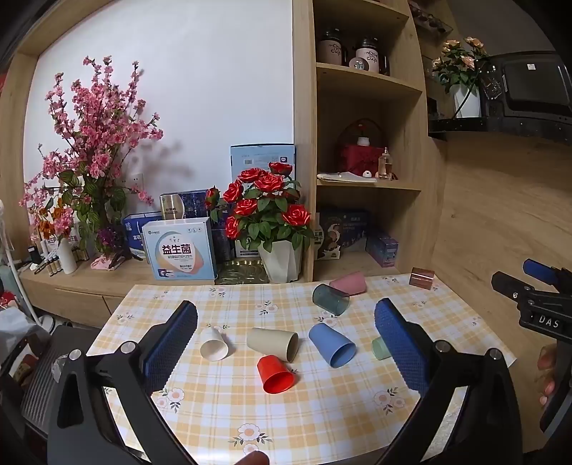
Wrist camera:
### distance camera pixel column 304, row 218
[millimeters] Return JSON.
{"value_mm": 631}

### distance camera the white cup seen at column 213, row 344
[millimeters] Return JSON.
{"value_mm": 441}

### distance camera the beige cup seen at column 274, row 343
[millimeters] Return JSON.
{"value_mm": 433}

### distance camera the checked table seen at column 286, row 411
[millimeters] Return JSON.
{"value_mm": 322}

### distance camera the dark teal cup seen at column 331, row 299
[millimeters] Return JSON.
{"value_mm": 596}

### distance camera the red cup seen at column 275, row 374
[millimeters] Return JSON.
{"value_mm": 354}

